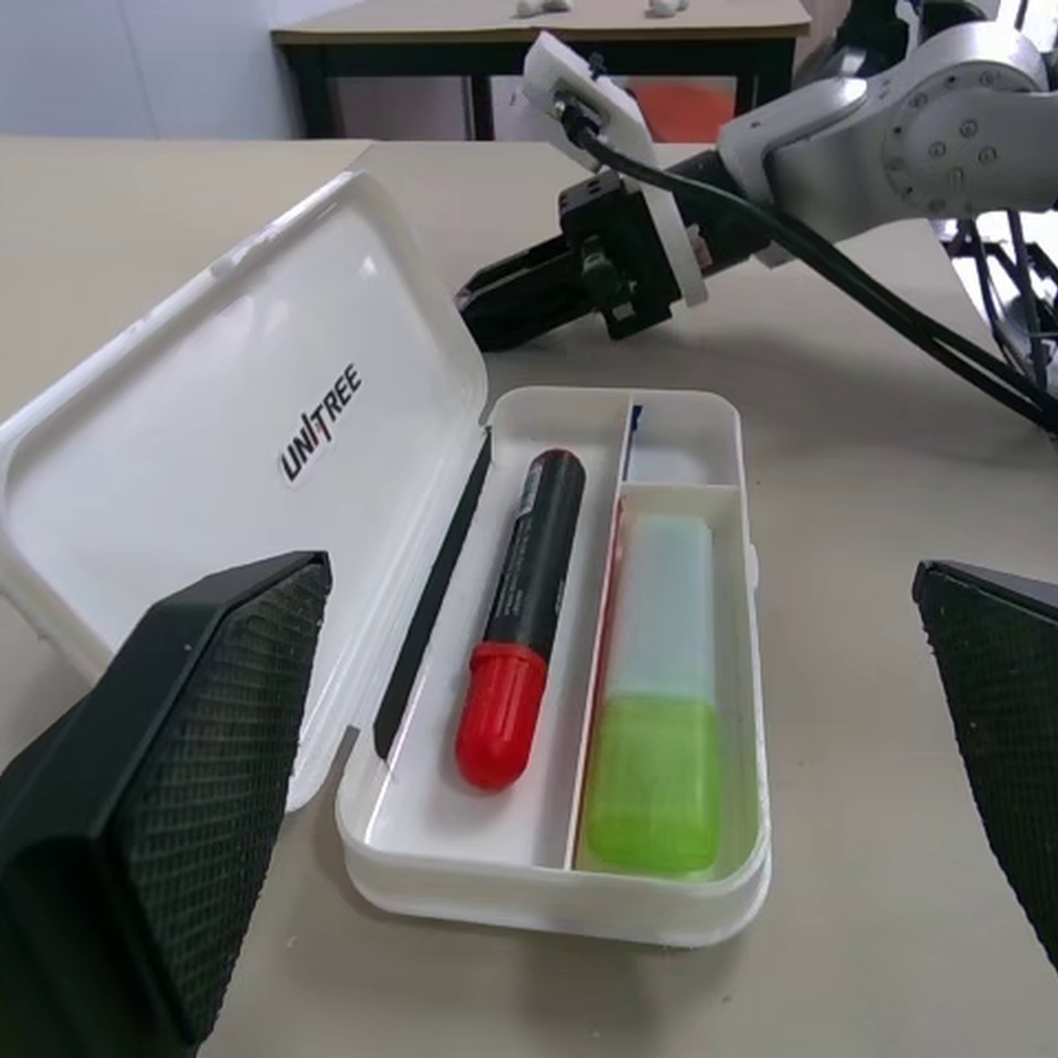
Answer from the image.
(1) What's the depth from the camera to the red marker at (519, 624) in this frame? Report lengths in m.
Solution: 0.210 m from the camera.
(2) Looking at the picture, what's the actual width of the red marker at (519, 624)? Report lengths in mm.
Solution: 17 mm, roughly.
